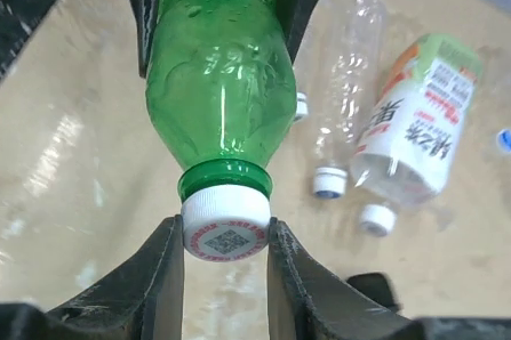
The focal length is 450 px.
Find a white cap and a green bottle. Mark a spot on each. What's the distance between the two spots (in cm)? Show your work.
White cap: pixel (225, 216), depth ≈ 13.5 cm
Green bottle: pixel (220, 90), depth ≈ 15.4 cm
Offset in the image plane ≈ 4.1 cm
Depth offset = 15.4 − 13.5 = 1.9 cm
Straight-line distance = √(offset in the image plane² + depth offset²) = √(4.1² + 1.9²) = 4.5 cm
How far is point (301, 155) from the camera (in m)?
0.454
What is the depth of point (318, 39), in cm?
50.5
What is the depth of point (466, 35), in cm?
59.1
